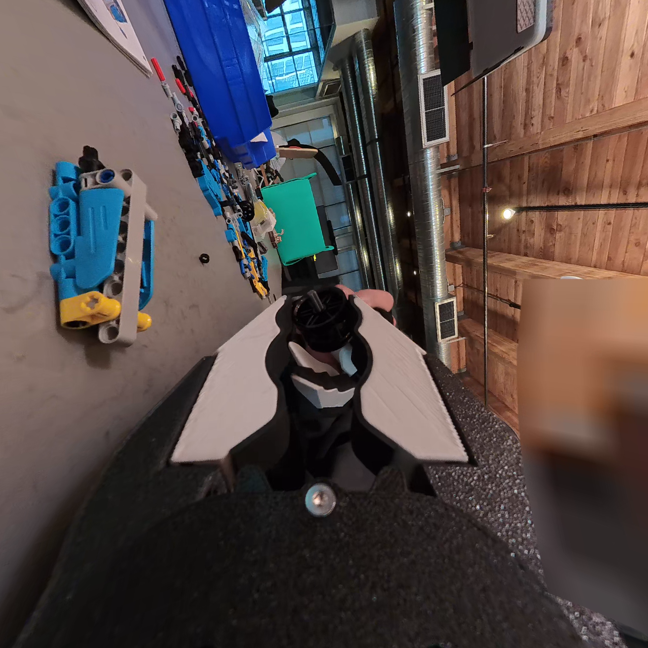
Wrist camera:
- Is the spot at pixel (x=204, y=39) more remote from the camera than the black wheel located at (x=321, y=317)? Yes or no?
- Yes.
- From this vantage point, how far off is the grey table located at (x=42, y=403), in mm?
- Roughly 75 mm.
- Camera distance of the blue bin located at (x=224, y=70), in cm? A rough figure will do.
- About 41 cm from the camera.
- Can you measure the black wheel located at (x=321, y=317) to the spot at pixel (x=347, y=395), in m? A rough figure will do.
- About 0.11 m apart.
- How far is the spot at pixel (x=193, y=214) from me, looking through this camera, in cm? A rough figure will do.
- Roughly 25 cm from the viewpoint.
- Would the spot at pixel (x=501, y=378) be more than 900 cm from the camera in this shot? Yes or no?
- No.
